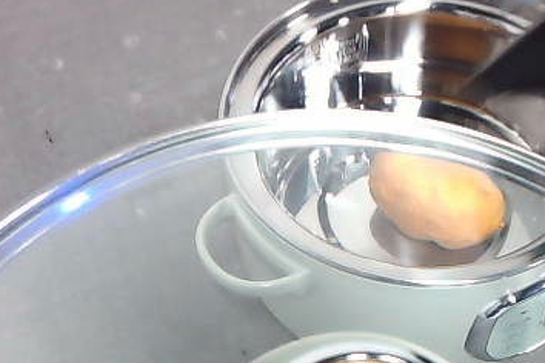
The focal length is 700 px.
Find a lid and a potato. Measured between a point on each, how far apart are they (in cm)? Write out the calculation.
Lid: pixel (79, 337), depth ≈ 48.7 cm
Potato: pixel (448, 203), depth ≈ 42.3 cm
Offset across the image ≈ 26.4 cm
Depth offset = 48.7 - 42.3 = 6.4 cm
Total distance = sqrt(offset across the image^2 + depth offset^2) = sqrt(26.4^2 + 6.4^2) = 27.2 cm
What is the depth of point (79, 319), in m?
0.495
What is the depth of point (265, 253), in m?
0.384
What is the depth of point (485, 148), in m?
0.184
